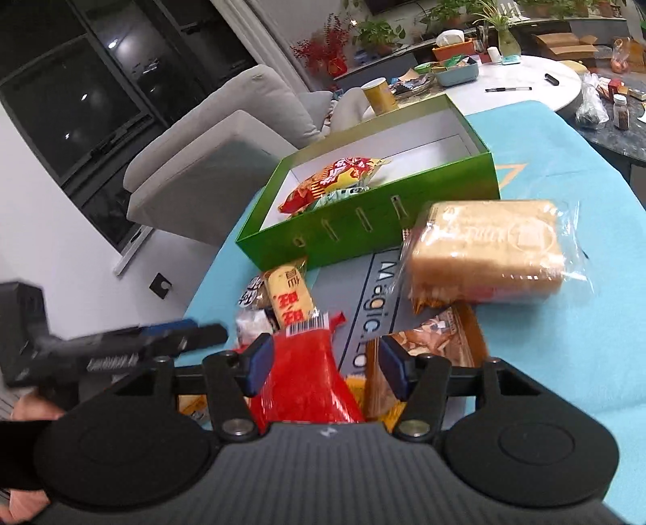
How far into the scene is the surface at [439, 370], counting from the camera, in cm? Looking through the camera, the surface at [439, 370] is about 8.1 cm away.
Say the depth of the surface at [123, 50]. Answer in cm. The range from the camera to the surface at [123, 50] is 103.8 cm.
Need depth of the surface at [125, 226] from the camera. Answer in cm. The camera is separated from the surface at [125, 226] by 108.5 cm.
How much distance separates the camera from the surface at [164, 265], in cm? The surface at [164, 265] appears at a camera distance of 116.0 cm.
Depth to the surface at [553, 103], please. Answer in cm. The camera sees the surface at [553, 103] at a depth of 46.3 cm.
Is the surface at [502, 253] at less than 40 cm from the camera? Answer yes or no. yes
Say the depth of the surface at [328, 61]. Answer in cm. The surface at [328, 61] is at a depth of 199.9 cm.
